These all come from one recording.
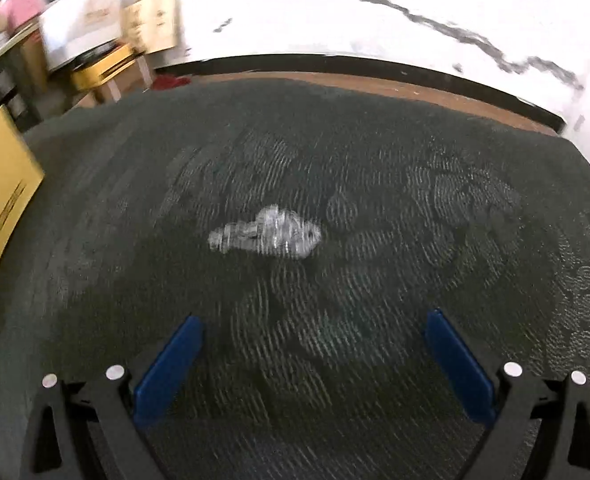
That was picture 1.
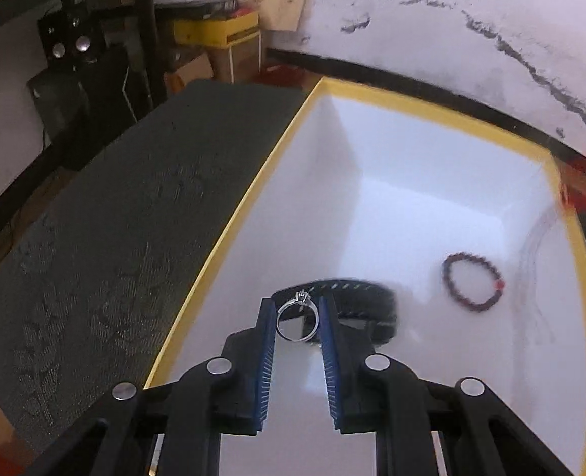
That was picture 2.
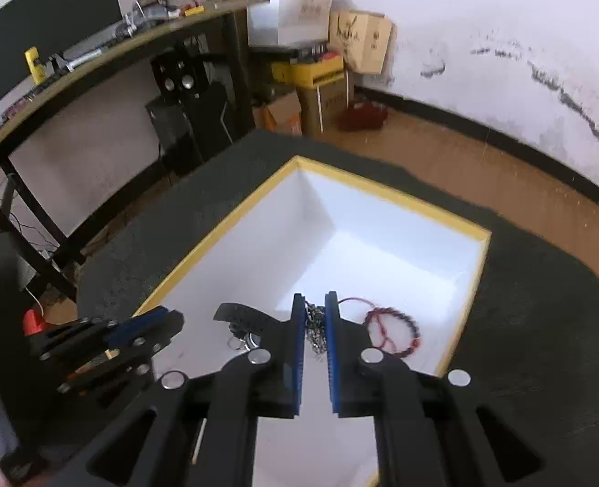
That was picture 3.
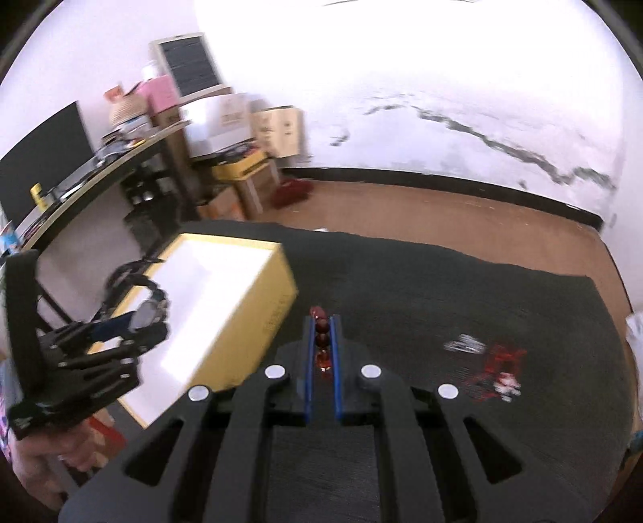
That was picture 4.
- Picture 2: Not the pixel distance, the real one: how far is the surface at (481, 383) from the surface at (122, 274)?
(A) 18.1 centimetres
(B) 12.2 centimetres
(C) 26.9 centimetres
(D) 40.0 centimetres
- (C)
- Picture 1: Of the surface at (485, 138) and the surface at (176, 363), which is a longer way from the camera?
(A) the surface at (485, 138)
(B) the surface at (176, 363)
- (A)
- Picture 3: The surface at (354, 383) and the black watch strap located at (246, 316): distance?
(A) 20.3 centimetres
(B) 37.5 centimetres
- (A)
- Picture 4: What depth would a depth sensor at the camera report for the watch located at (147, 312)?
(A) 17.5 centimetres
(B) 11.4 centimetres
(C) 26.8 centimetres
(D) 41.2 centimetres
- (A)
